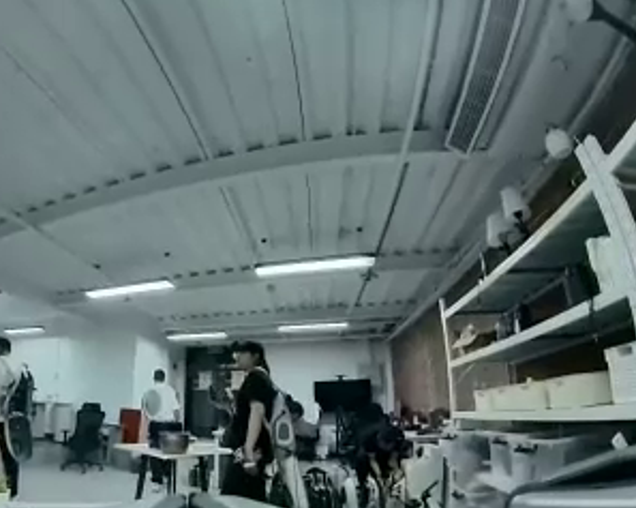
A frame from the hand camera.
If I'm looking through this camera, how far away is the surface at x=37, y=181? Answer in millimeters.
2000
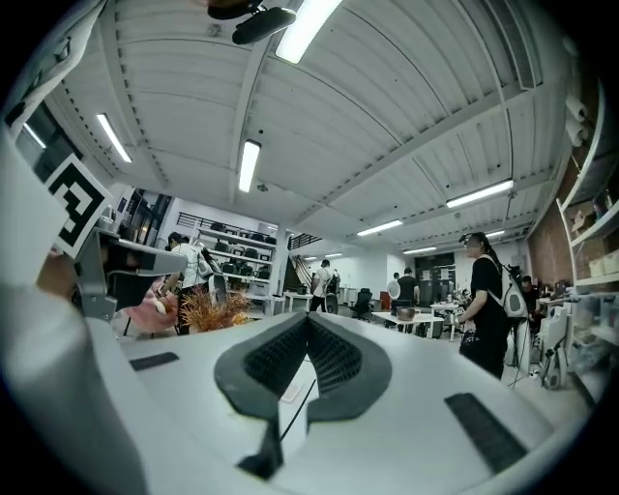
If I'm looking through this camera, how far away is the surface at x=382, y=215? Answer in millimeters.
3337
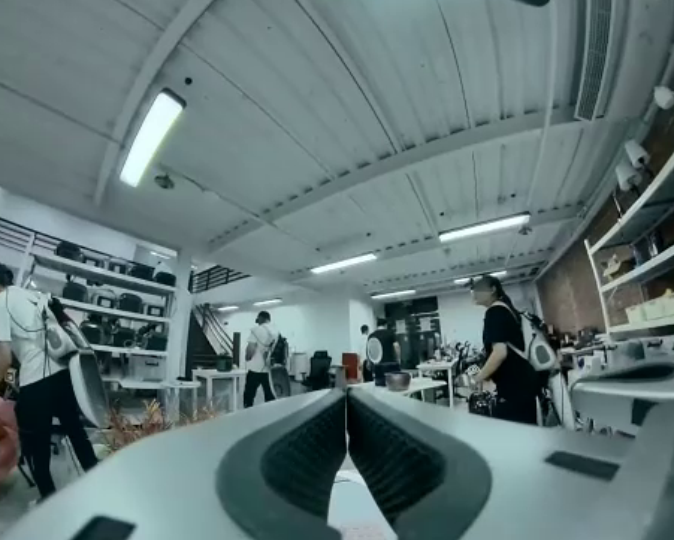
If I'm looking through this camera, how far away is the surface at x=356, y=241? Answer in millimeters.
3762
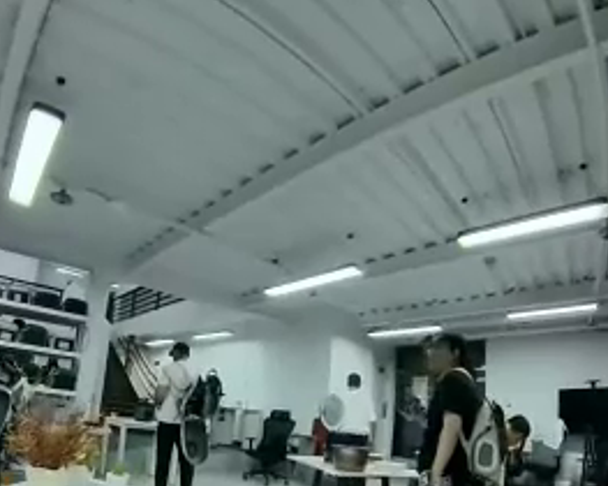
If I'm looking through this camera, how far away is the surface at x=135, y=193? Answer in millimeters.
2930
